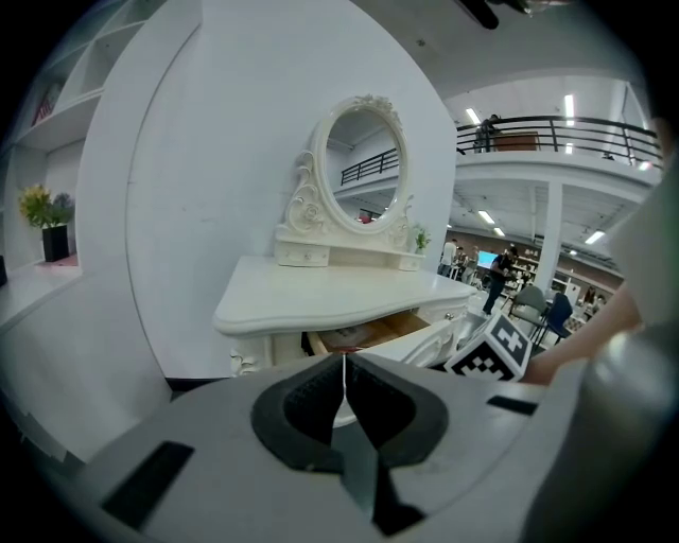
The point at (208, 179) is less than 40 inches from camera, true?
Yes

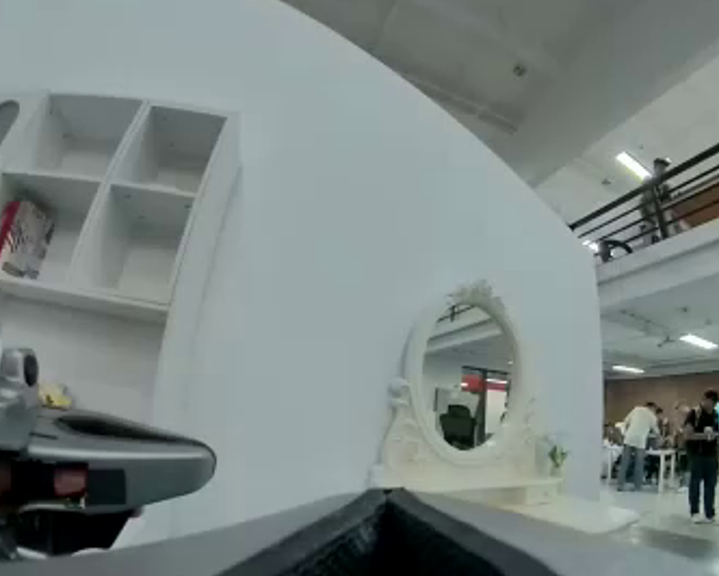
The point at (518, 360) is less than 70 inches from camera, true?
Yes

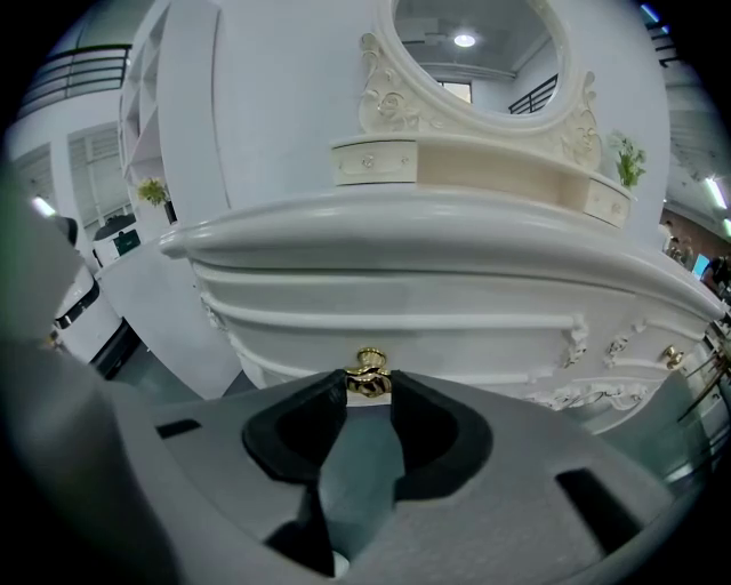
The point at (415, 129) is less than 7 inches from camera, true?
No

